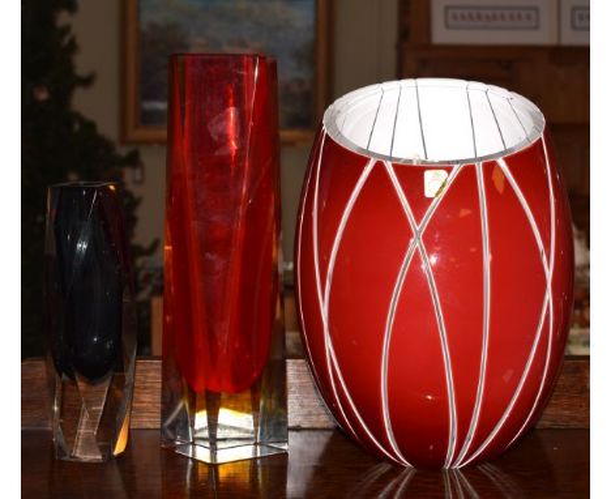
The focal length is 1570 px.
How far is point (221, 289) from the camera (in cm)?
98.5
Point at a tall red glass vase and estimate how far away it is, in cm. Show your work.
Pixel: (225, 259)
Opposite edges: (221, 55), (225, 459)
Span in the image = √((225 - 221)² + (459 - 55)²) = 404 px
Physical span ≈ 25.6 cm
Distance from the camera = focal length × physical span / span in the image = 1570 × 25.6 / 404 = 99.5 cm
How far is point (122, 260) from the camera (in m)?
0.982
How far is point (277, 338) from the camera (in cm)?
101.2
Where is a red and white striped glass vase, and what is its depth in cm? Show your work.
Pixel: (434, 269)
Opposite edges: (431, 79), (439, 465)
Span in the image = √((439 - 431)² + (465 - 79)²) = 386 px
Physical span ≈ 23.2 cm
Distance from the camera = focal length × physical span / span in the image = 1570 × 23.2 / 386 = 94.4 cm
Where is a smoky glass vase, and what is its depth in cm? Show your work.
Pixel: (89, 320)
Opposite edges: (84, 182), (92, 459)
Span in the image = √((92 - 84)² + (459 - 182)²) = 277 px
Physical span ≈ 17.2 cm
Distance from the camera = focal length × physical span / span in the image = 1570 × 17.2 / 277 = 97.5 cm
